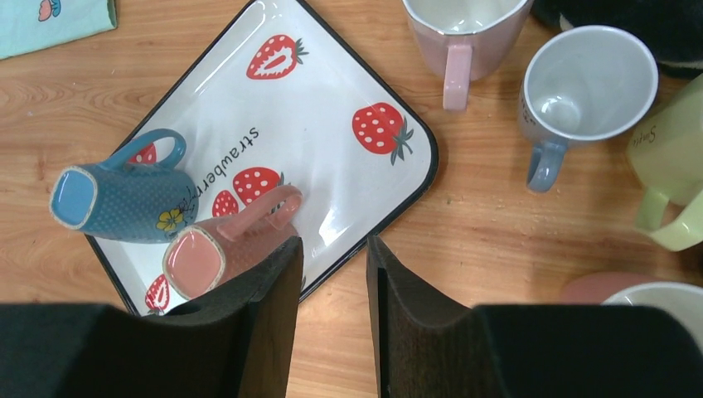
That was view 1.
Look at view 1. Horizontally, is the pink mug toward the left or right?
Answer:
left
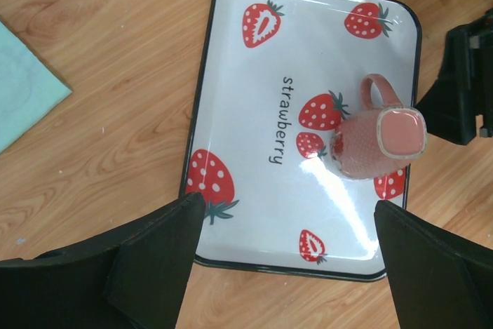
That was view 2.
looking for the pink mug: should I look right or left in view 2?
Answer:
right
